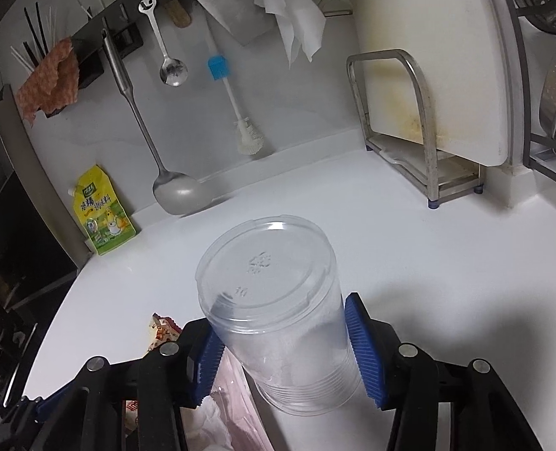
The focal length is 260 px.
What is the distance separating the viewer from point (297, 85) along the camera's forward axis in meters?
0.38

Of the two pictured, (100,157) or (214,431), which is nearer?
(214,431)

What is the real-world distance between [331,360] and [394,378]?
0.04m

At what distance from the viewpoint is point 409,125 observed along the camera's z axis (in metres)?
0.25

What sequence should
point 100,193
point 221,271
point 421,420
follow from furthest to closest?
point 100,193 → point 221,271 → point 421,420

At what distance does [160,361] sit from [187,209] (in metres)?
0.40

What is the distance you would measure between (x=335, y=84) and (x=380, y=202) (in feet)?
0.74

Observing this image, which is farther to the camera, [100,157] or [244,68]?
[100,157]

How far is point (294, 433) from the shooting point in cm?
12.3

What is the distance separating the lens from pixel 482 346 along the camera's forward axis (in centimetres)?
11.8

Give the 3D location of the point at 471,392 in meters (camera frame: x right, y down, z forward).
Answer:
(0.051, 0.043, 0.043)

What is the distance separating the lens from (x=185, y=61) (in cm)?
34.0

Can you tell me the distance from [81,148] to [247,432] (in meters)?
0.56

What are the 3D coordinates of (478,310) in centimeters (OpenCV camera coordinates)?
(14.6, 6.0, 13.9)

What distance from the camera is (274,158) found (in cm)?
44.5

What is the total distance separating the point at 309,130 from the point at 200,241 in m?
0.26

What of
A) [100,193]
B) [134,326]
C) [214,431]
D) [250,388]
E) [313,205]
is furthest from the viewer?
[100,193]

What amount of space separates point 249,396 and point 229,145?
38.7cm

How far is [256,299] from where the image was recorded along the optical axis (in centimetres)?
7.5

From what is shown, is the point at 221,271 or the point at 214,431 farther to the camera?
the point at 214,431

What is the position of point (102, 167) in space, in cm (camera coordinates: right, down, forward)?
(-36.0, -12.3, 43.2)

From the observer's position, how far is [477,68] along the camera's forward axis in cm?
11.7

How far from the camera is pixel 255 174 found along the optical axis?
458 millimetres
